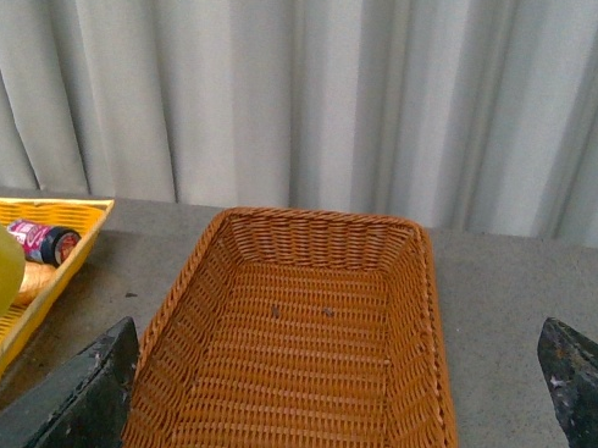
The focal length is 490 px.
Operator: Which is more close to camera, the spot at pixel [133, 204] or the spot at pixel [182, 353]?
Robot: spot at pixel [182, 353]
Operator: Camera distance of the spot at pixel [485, 191], in cm? Number only.
Robot: 68.4
Operator: whether the spot at pixel [311, 73] is farther from the viewer than the spot at pixel [286, 366]
Robot: Yes
Operator: Please report the distance between the lens and the spot at pixel [247, 382]. Report lengths in cm. Number only.
Robot: 42.2
Operator: What distance separates the spot at pixel [449, 197] from the camera, in cm? Number only.
Robot: 67.3
